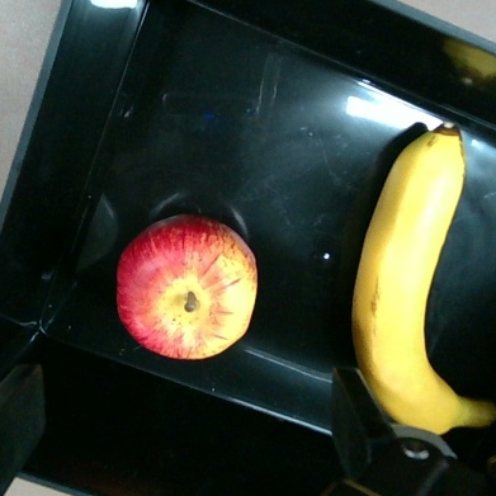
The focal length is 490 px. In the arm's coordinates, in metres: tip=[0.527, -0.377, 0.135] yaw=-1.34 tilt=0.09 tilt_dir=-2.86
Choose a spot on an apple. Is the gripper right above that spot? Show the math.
Apple: at (187, 272)
Going straight down, the gripper lands at: (196, 310)
Error right in the picture: about -0.004 m
Error up in the picture: about 0.019 m
Picture right, in the arm's axes = (cos(yaw), sin(yaw)) = (cos(-1.34), sin(-1.34)) = (0.229, -0.973)
Picture up, in the arm's axes = (-sin(yaw), cos(yaw)) = (0.973, 0.229)
Move = error right * picture right + error up * picture up = -0.004 * (0.229, -0.973) + 0.019 * (0.973, 0.229) = (0.018, 0.008) m
New position = tip + move = (0.527, -0.377) + (0.018, 0.008) = (0.545, -0.369) m
Length of the move = sqrt(0.018^2 + 0.008^2) = 0.01970 m
Lined up (within 0.02 m)? 0.01970 < 0.02, so yes
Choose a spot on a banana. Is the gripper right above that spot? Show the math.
Banana: at (415, 208)
Going straight down, the gripper lands at: (196, 310)
Error right in the picture: about 0.115 m
Error up in the picture: about 0.043 m
Picture right, in the arm's axes = (cos(yaw), sin(yaw)) = (cos(-1.34), sin(-1.34)) = (0.229, -0.973)
Picture up, in the arm's axes = (-sin(yaw), cos(yaw)) = (0.973, 0.229)
Move = error right * picture right + error up * picture up = 0.115 * (0.229, -0.973) + 0.043 * (0.973, 0.229) = (0.068, -0.102) m
New position = tip + move = (0.527, -0.377) + (0.068, -0.102) = (0.595, -0.479) m
Length of the move = sqrt(0.068^2 + (-0.102)^2) = 0.123 m
Lined up (within 0.02 m)? 0.123 >= 0.02, so no
